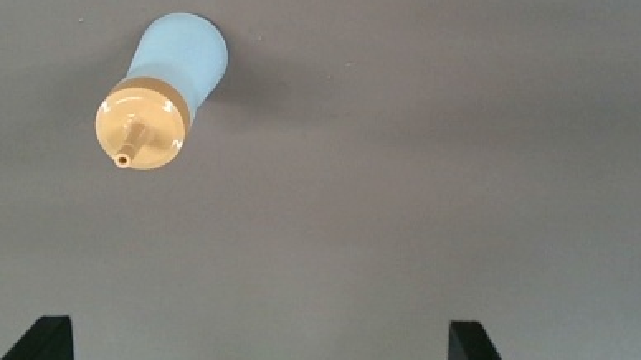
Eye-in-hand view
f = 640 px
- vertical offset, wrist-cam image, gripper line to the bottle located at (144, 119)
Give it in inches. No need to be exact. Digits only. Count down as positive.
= -1
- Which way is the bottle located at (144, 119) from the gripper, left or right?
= left
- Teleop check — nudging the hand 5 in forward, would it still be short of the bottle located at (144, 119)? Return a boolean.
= True
